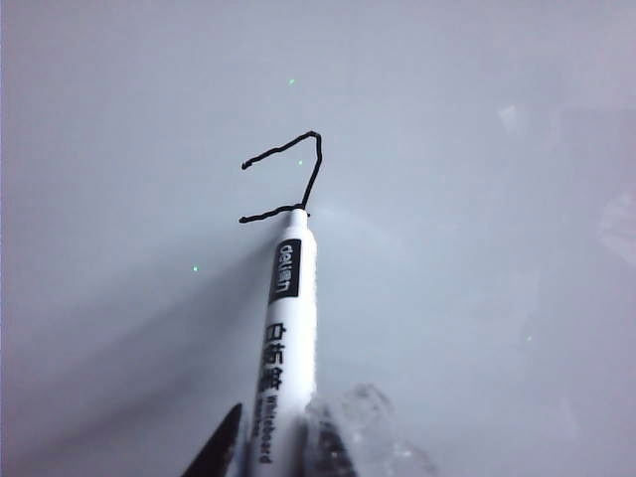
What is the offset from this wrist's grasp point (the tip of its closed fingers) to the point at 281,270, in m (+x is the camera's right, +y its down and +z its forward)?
(-0.004, -0.027, 0.039)

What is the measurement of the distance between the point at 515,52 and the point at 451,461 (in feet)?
0.51

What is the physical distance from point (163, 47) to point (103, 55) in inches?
1.02

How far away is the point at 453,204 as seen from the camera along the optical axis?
16.2 centimetres

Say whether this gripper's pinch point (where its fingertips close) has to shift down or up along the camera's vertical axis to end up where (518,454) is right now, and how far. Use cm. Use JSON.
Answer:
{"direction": "down", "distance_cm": 4.8}

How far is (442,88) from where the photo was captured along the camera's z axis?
15.5cm

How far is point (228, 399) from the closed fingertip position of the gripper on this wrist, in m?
0.12

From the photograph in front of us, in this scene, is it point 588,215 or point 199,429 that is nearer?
point 588,215

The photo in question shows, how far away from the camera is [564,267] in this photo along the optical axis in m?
0.16

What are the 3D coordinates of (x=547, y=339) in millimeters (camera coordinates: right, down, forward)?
(81, 37, 164)

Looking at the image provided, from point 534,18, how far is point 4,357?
0.888ft

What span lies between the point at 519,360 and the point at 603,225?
57mm

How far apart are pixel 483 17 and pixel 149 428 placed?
0.732 ft

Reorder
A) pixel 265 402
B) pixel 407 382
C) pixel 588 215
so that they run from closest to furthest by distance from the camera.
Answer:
pixel 265 402 < pixel 588 215 < pixel 407 382

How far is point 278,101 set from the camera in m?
0.17

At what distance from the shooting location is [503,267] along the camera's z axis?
163mm

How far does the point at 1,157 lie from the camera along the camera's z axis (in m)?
0.20

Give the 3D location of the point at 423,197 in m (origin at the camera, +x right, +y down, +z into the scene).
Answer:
(0.036, -0.015, 0.165)

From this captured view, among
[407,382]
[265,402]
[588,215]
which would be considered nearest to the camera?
[265,402]

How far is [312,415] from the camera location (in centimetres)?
9.1

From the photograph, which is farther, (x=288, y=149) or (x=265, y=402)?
(x=288, y=149)

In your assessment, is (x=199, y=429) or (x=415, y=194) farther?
(x=199, y=429)

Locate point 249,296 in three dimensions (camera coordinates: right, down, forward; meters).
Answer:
(-0.031, 0.025, 0.192)

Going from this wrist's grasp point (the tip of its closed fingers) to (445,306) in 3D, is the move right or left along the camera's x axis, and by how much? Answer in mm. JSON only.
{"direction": "right", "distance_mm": 55}

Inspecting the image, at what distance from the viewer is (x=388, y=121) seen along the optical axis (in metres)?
0.16

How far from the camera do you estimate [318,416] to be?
3.55 inches

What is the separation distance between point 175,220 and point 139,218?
16mm
